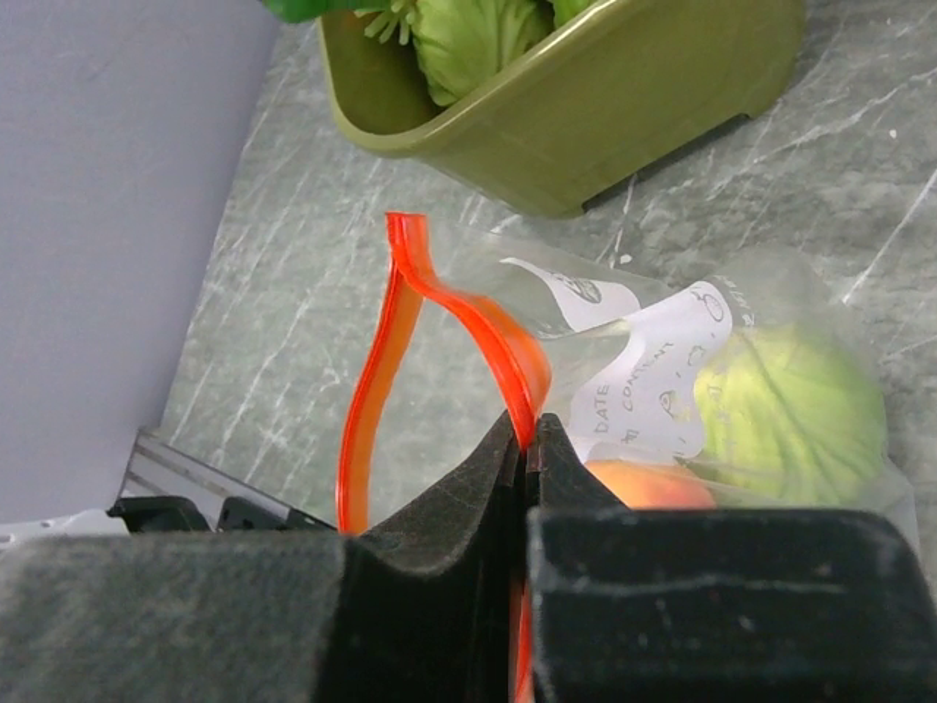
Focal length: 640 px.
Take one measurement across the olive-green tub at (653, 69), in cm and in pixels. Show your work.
True size ≈ 26.8 cm
Opposite edges: (335, 119), (774, 100)
Size in the image = sqrt((774 - 335)^2 + (119 - 100)^2) = 439 px
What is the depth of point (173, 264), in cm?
69.7
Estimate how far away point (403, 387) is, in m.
0.523
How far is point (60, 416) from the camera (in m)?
0.632
